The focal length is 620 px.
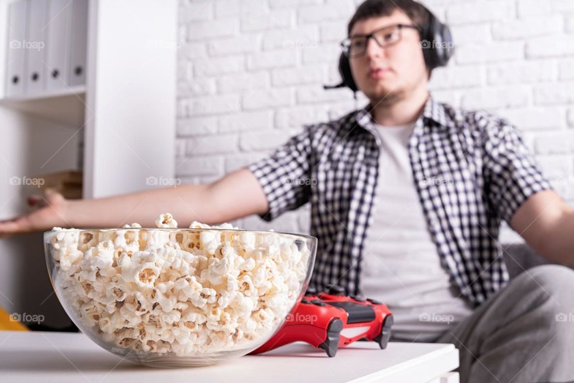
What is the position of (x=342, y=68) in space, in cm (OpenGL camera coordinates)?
(17, 37, -188)

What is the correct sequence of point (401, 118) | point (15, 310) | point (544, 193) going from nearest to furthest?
point (544, 193) → point (401, 118) → point (15, 310)

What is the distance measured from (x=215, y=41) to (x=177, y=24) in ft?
0.60

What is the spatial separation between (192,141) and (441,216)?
1.15 m

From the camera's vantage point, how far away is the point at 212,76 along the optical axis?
2386 millimetres

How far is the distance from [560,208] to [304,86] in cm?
108

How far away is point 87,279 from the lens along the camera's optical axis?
1.56ft

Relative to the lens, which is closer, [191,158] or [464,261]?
[464,261]

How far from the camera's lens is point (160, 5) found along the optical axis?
92.8 inches

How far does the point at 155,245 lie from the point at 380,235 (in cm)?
115

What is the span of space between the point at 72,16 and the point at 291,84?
0.81 meters

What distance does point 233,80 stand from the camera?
2347 mm

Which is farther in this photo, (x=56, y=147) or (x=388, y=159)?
(x=56, y=147)

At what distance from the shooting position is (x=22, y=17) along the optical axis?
226 cm

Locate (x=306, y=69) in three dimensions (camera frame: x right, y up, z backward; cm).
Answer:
(7, 44, -223)

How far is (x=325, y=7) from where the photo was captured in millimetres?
2231

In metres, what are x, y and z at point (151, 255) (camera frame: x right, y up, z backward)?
(-0.10, -0.05, -0.46)

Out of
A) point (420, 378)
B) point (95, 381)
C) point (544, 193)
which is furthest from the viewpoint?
point (544, 193)

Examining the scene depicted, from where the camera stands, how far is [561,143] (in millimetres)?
1941

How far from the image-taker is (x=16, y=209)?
225cm

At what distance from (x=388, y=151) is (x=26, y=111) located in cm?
143

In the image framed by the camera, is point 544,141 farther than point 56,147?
No

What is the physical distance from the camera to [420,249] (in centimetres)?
152
